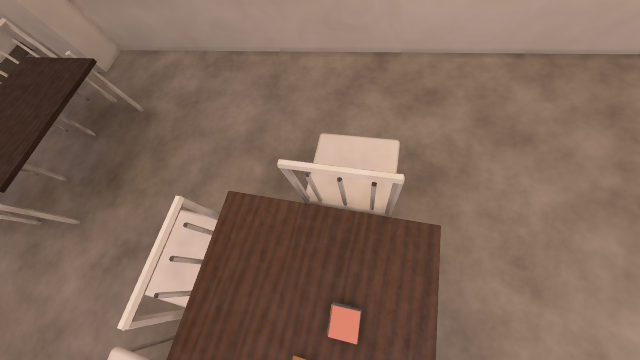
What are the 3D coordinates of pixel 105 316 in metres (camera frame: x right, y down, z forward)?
(-1.497, 0.953, 1.679)

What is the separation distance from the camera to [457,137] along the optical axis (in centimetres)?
174.1

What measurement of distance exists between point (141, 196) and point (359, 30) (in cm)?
230.6

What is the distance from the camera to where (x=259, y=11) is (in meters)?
2.06

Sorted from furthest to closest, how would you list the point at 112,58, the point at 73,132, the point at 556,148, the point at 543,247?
the point at 112,58 → the point at 73,132 → the point at 556,148 → the point at 543,247

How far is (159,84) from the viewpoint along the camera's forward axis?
253.6 cm

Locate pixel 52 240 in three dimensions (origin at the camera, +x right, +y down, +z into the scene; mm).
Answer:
(-2228, 504, 2004)

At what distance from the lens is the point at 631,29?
5.303 ft

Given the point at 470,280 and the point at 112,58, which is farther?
the point at 112,58

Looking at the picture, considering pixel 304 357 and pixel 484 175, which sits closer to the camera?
pixel 304 357

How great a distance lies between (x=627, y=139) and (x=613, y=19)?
80.1 centimetres

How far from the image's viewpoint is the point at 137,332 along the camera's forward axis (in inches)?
63.01

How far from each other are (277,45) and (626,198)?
279.6 cm

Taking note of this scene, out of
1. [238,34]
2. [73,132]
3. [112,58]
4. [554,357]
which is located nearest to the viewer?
[554,357]

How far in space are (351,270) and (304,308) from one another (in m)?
0.20

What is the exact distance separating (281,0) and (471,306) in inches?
98.96

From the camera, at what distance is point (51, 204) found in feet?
7.07

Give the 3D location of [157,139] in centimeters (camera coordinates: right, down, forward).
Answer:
(-151.2, -37.7, 223.9)

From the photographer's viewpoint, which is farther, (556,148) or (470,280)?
(556,148)

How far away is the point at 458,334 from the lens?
130.6 cm

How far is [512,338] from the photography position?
126.2cm

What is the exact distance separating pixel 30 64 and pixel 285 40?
1947 mm

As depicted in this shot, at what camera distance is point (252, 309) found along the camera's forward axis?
0.84 m
